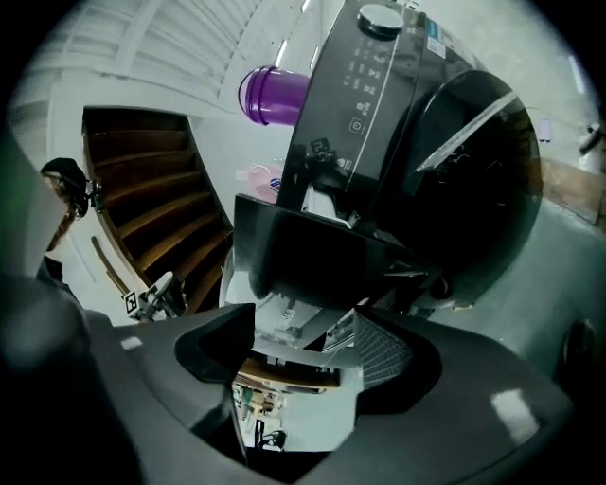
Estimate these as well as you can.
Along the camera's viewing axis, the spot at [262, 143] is 1.400 m out.
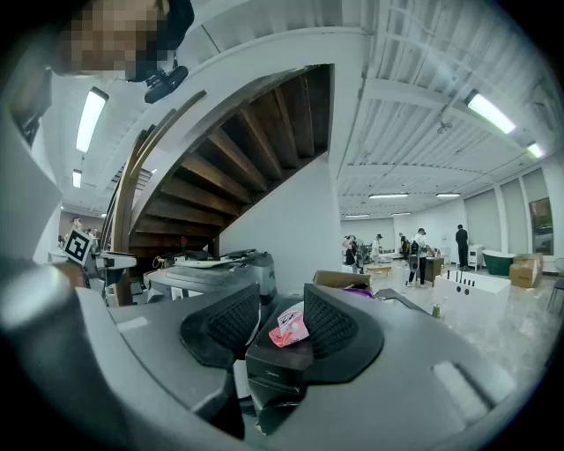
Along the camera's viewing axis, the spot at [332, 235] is 1.727 m out.
